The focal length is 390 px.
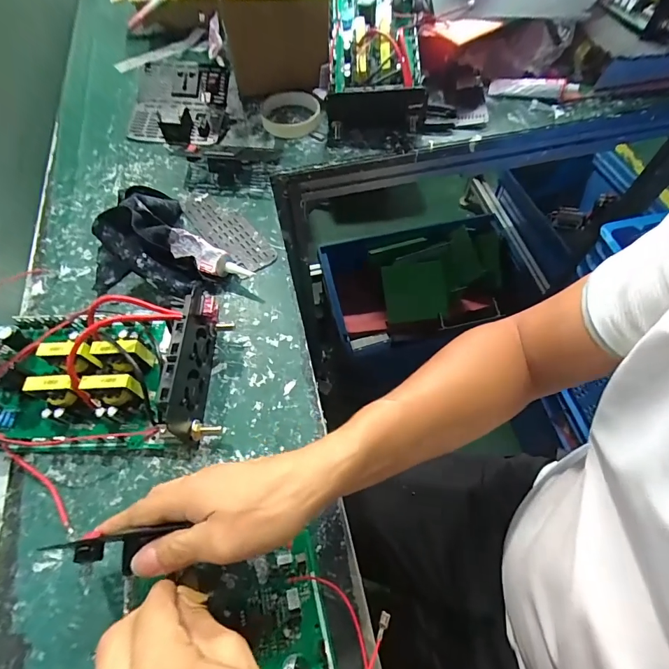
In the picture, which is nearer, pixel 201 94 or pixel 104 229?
pixel 104 229

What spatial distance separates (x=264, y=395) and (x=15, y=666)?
9.96 inches

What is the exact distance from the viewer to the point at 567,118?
0.565 m

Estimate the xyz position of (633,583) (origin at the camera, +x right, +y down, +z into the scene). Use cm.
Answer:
(19.2, 15.9, 24.9)

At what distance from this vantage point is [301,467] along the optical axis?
0.799 ft

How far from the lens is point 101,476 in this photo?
33.3 centimetres

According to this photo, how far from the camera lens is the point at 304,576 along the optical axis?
0.294 meters

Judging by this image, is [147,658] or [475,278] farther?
[475,278]

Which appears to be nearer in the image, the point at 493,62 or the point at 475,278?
the point at 493,62

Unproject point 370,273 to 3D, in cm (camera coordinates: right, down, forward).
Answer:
(10.0, -17.1, 108.3)

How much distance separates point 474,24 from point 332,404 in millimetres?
875

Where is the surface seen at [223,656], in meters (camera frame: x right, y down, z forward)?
(-0.057, 0.165, 0.199)

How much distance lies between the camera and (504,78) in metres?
0.600

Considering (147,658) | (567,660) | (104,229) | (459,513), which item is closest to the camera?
(147,658)

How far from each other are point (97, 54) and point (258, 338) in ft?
2.194

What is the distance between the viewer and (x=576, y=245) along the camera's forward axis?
125.9cm

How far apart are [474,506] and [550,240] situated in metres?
1.113

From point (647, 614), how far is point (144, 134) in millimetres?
717

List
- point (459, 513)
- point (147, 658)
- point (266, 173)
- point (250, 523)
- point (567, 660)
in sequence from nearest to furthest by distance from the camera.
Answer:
point (147, 658), point (250, 523), point (567, 660), point (459, 513), point (266, 173)

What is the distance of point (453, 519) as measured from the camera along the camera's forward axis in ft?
1.522

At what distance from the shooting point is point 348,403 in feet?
3.694

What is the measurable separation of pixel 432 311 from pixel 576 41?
2.151 feet

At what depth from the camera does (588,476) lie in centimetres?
29.2
